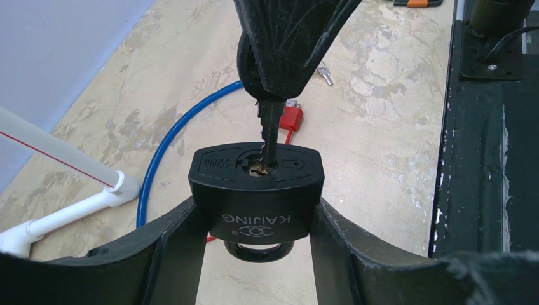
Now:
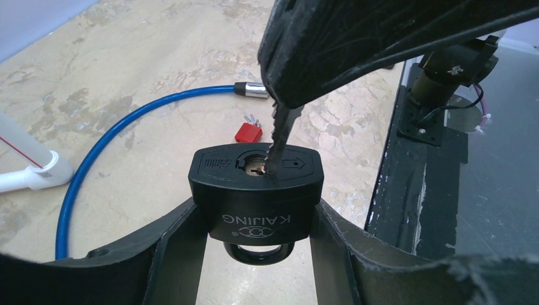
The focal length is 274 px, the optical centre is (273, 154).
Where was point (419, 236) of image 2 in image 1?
[508, 193]
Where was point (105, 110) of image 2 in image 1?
[156, 125]
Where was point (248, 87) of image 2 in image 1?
hidden
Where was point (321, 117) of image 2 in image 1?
[364, 81]
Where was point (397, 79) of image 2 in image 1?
[449, 14]
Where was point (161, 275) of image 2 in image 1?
on the gripper
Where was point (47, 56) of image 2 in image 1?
[103, 88]
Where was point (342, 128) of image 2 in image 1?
[391, 87]
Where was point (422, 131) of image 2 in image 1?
[492, 67]
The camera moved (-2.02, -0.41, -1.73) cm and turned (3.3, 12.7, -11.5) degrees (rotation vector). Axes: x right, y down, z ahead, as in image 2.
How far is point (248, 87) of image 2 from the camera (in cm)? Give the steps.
In image 1: hidden, so can't triangulate
Depth by eye ≈ 47.4 cm
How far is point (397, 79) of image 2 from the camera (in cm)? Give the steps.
In image 1: (449, 14)
Lens distortion: small
With the camera's turn undone = (449, 14) rotated by (-3.3, -12.7, 11.5) degrees = (389, 74)
Parallax in x = 389 - 397 = -8 px, too small to triangulate
Depth by eye ≈ 53.8 cm
